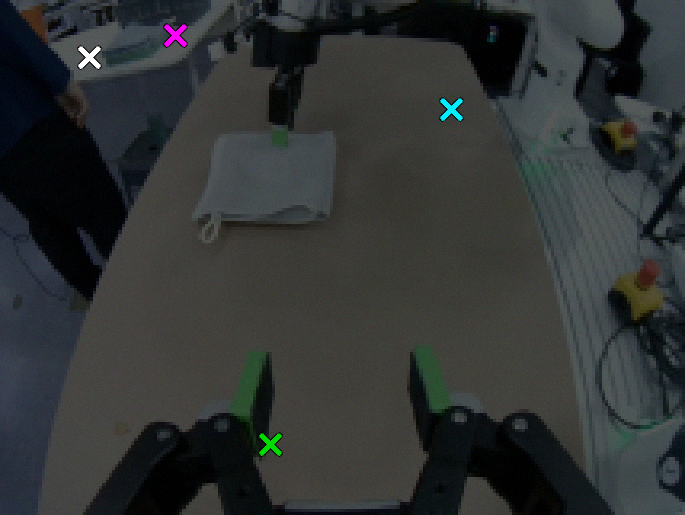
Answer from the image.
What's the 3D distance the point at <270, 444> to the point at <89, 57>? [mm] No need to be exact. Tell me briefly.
About 1319 mm, straight-line.
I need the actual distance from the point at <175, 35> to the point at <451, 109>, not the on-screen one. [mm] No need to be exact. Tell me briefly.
Around 892 mm.
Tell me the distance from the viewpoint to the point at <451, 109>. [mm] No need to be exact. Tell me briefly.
Depth: 665 mm.
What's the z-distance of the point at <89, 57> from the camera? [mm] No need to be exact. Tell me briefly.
Approximately 972 mm.
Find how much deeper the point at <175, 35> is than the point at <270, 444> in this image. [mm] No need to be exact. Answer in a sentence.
The point at <175, 35> is farther by 637 mm.
